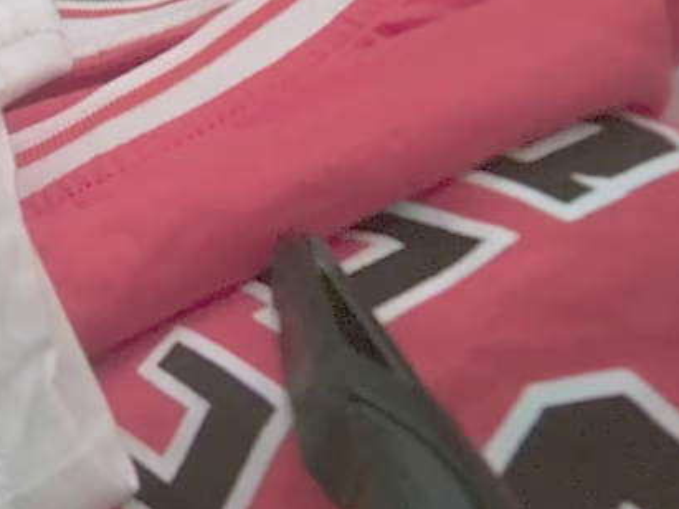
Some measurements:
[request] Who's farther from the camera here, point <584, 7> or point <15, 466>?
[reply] point <584, 7>
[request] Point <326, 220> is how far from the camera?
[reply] 11.4 centimetres
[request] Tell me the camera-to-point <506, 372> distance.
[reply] 10.8 centimetres
